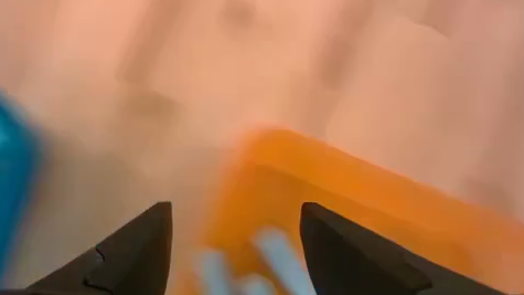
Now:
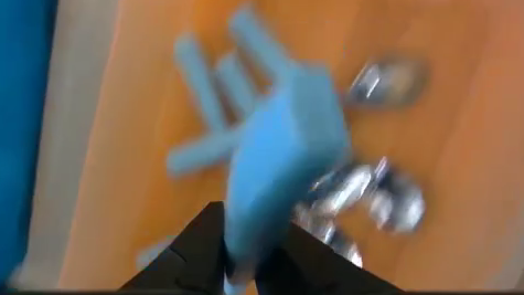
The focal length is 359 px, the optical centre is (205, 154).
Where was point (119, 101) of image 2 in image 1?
out of view
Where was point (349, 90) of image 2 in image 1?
out of view
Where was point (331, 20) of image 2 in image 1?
hidden
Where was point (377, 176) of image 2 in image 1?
out of view
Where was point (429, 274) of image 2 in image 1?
out of view
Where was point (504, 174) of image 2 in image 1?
out of view
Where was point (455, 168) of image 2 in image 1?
out of view
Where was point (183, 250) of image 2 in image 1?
on the gripper
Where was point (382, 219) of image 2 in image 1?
out of view
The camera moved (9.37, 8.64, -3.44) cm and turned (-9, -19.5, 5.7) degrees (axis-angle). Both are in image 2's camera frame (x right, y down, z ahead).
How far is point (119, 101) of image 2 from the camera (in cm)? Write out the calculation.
Same point in image 1: out of view, so can't triangulate
Depth ≈ 24.7 cm
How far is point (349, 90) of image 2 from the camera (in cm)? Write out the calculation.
Same point in image 1: out of view, so can't triangulate
Depth ≈ 20.8 cm
